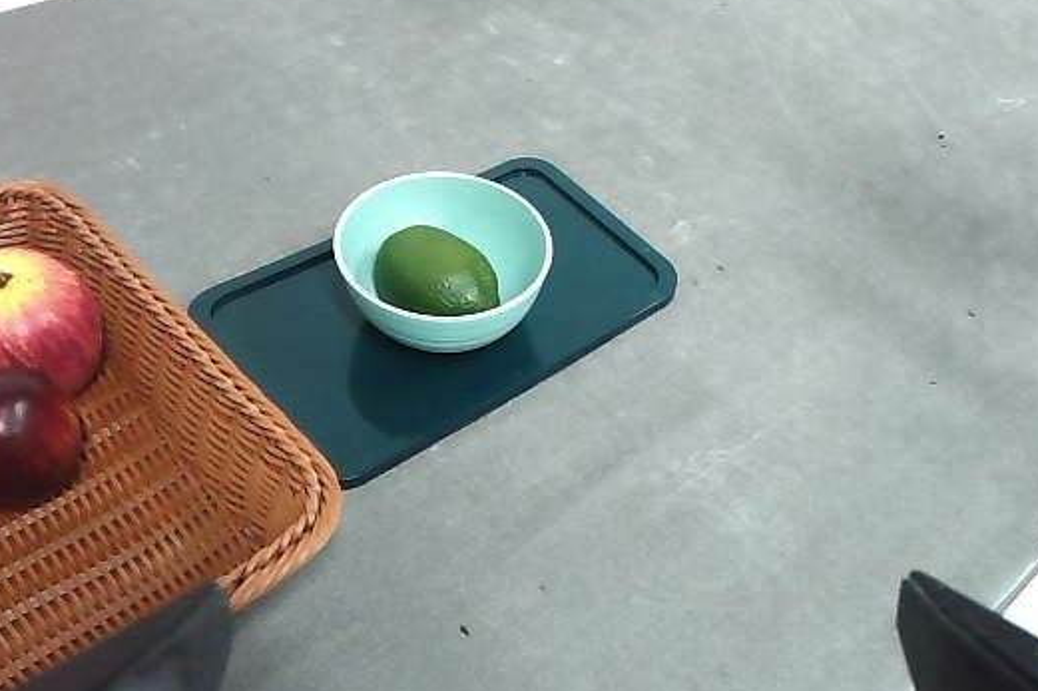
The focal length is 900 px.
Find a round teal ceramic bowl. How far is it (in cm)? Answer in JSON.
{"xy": [443, 331], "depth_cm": 48.2}
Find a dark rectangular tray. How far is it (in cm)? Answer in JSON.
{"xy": [594, 287], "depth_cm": 56.8}
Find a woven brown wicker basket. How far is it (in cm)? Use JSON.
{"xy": [118, 484], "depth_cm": 43.9}
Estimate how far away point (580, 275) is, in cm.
57.3
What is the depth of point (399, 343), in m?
0.524
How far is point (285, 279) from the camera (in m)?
0.547
